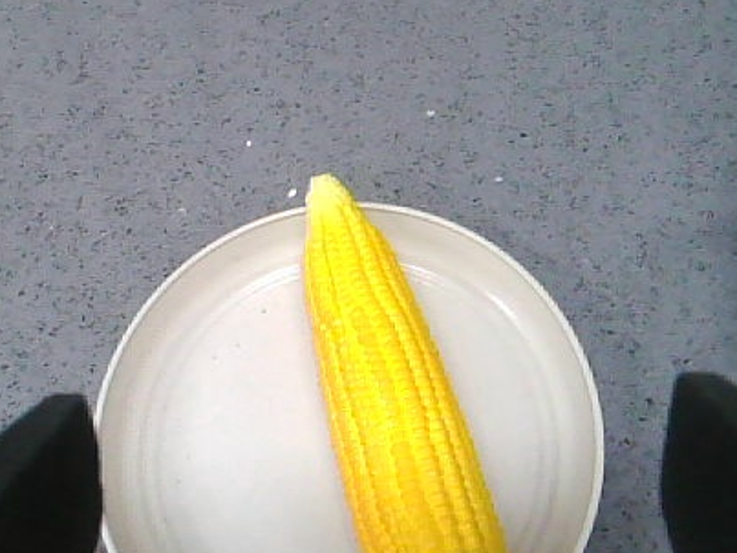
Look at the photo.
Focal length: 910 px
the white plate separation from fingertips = 9.9 inches
